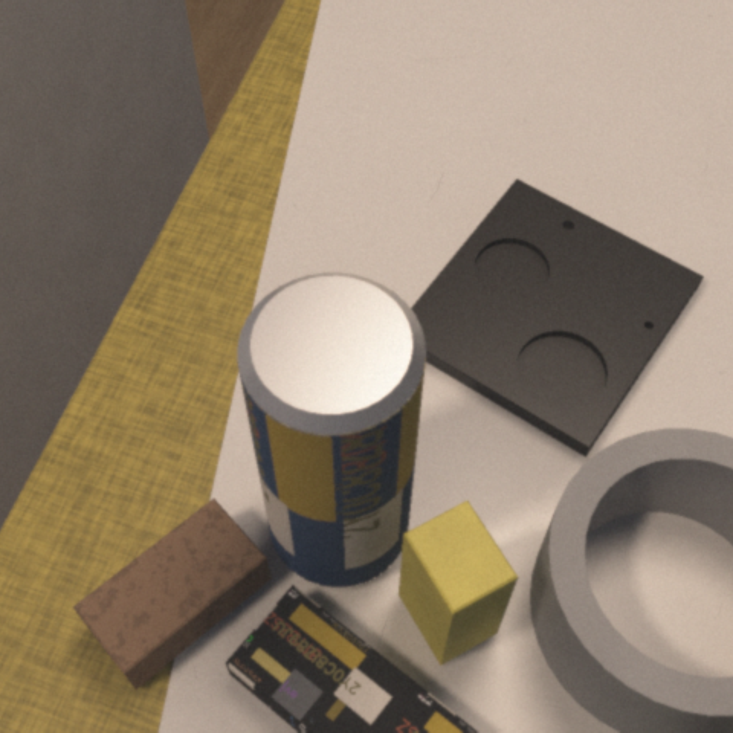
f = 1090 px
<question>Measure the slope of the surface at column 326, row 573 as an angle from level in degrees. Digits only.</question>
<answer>90</answer>
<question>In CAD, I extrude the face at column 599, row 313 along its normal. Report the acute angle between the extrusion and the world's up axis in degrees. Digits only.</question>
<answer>0</answer>
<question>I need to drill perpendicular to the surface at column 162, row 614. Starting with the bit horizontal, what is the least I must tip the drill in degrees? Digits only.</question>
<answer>90</answer>
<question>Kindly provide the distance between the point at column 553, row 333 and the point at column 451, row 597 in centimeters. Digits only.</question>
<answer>15.3</answer>
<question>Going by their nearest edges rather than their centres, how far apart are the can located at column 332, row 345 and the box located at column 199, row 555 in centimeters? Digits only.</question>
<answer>0.7</answer>
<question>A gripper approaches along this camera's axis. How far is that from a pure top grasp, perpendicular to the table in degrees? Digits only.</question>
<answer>30</answer>
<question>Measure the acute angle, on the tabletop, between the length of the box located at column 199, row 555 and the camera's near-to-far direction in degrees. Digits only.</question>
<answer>48</answer>
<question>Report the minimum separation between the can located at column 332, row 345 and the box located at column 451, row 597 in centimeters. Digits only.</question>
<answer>0.9</answer>
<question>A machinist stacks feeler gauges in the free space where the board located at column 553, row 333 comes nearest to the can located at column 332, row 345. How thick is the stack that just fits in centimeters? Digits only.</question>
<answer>5.3</answer>
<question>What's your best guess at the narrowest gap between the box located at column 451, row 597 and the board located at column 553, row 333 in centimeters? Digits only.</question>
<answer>6.8</answer>
